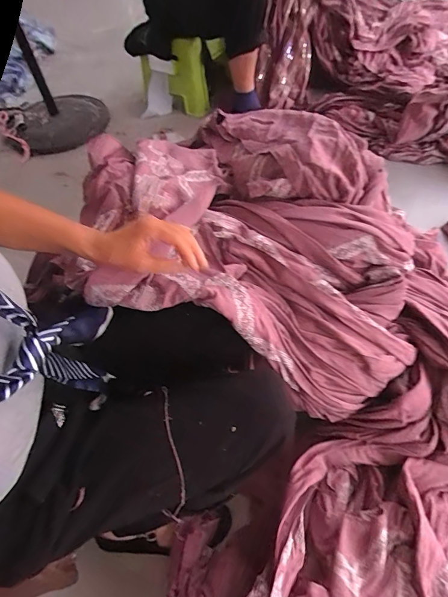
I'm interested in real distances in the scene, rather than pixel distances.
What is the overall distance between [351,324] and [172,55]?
4.090ft

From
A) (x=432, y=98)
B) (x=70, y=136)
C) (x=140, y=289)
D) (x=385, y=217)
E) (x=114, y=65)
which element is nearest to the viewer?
(x=140, y=289)

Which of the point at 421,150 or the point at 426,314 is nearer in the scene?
the point at 426,314

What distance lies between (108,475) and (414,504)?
46.5cm

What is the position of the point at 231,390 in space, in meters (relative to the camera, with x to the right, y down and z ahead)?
(0.009, 0.108, 0.418)

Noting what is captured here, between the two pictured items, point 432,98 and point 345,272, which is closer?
point 345,272

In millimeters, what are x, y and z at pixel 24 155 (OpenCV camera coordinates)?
(-737, -528, 1319)

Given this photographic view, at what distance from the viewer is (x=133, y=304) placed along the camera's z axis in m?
0.492

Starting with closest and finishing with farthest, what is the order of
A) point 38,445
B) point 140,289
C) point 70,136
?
point 38,445, point 140,289, point 70,136

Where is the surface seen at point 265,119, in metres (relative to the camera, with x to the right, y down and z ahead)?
(0.092, -0.395, 0.788)

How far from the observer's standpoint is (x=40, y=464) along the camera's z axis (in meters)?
0.381

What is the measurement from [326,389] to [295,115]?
1.784 ft

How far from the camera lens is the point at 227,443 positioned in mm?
401

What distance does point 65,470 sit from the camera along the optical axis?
40.3cm

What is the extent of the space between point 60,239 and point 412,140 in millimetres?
1152

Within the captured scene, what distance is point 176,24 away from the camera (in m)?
1.216

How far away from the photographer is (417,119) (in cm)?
111.4

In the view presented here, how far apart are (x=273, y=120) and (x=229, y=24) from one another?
2.061ft

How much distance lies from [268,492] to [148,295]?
0.446 metres

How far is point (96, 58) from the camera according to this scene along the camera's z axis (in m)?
1.817

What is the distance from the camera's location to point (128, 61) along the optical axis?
182.7cm

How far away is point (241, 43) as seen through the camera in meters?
1.161

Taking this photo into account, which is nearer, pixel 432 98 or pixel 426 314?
pixel 426 314
